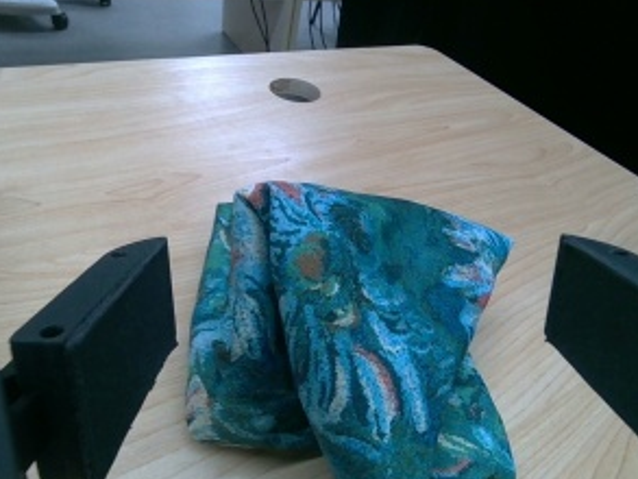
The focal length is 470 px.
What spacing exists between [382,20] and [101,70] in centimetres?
119.1

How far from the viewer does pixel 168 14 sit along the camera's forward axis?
203.6 centimetres

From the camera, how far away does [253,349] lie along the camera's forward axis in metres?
0.160

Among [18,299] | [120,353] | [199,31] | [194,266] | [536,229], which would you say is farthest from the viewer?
[199,31]

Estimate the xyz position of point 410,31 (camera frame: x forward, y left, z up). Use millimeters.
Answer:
(1406, -273, 622)

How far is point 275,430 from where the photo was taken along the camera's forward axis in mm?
179

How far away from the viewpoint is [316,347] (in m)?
0.147

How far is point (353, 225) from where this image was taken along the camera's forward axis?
170 mm

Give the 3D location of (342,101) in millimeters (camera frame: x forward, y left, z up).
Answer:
(448, -23, 131)

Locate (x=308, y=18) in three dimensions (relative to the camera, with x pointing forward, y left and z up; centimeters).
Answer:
(182.4, 4.3, 86.1)

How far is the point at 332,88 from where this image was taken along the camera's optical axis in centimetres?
46.5

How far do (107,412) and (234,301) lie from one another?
0.295ft

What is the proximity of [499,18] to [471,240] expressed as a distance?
1.203 m

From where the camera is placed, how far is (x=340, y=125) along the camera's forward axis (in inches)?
16.27

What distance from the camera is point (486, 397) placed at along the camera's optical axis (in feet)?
0.626

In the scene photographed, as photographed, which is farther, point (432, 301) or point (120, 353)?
point (432, 301)

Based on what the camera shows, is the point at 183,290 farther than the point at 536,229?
No

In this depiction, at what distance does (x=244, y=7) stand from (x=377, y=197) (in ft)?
5.944

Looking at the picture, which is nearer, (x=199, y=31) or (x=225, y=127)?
(x=225, y=127)

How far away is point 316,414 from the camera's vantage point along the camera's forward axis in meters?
0.151

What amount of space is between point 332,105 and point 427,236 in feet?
0.866

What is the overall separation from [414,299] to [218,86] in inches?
12.53

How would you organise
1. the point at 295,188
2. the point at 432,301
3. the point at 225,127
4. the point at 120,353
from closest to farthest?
the point at 120,353, the point at 295,188, the point at 432,301, the point at 225,127
